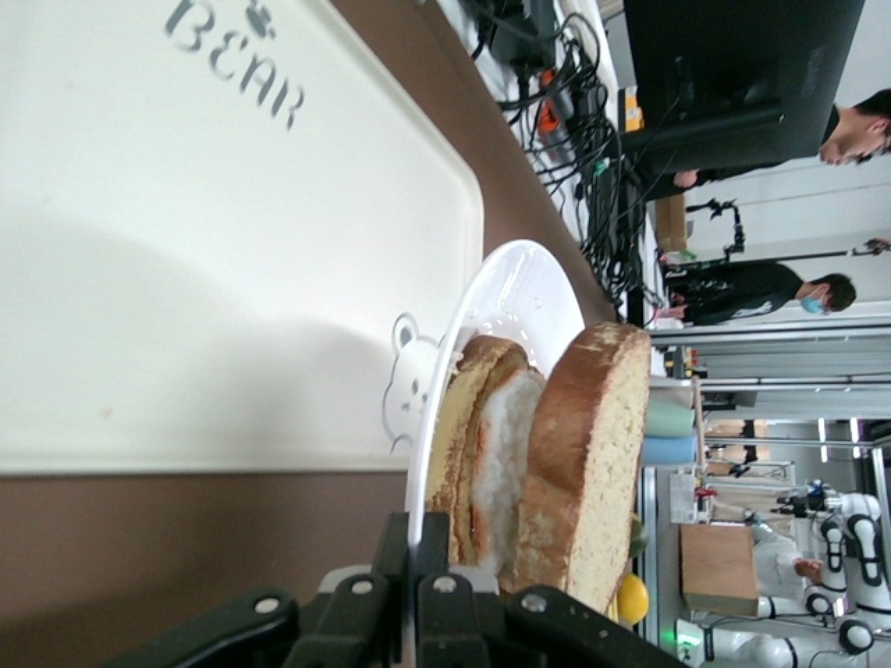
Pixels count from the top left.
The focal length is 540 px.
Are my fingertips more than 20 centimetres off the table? no
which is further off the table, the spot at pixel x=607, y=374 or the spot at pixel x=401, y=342 the spot at pixel x=607, y=374
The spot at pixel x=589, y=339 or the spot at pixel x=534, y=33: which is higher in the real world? the spot at pixel x=589, y=339
